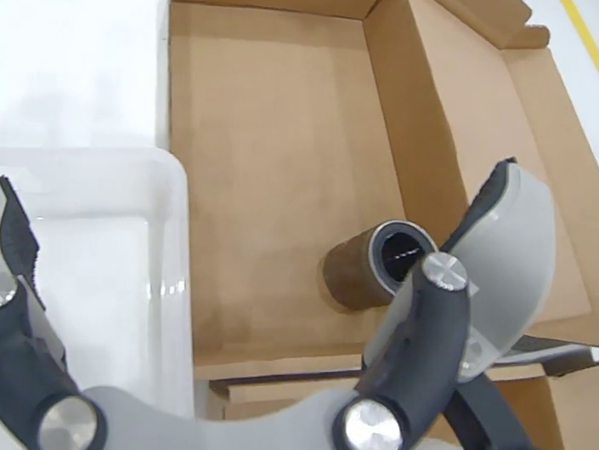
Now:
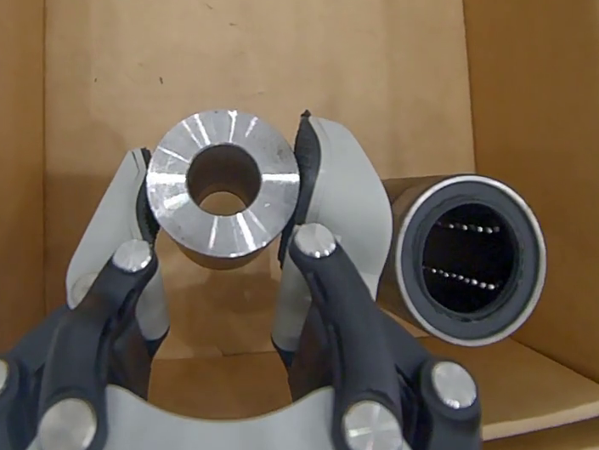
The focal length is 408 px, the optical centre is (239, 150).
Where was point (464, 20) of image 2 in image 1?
[391, 153]
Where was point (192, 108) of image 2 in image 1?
[248, 201]
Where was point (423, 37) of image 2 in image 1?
[370, 162]
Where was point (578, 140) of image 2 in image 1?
[453, 209]
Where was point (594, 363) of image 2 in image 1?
hidden
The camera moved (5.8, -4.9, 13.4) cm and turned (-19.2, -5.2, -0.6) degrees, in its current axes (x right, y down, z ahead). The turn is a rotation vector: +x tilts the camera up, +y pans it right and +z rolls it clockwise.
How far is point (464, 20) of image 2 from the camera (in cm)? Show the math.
Same point in image 1: (391, 153)
Lens distortion: too large to triangulate
Estimated depth ~ 20.1 cm
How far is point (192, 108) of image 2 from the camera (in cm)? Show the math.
Same point in image 1: (248, 201)
Lens distortion: small
Without the rotation = (248, 201) rotated by (19.2, 5.2, 0.6) degrees = (286, 63)
Shift in x = 286 - 192 = 94 px
Pixels from centre = 286 - 239 = 47 px
Depth = (focal length * move right - pixels from centre * move ahead) / shift = (408 * 5.8 - 47 * 13.4) / 94 = (2366.4 - 629.8) / 94 = 1736.6 / 94 = 18.5 cm
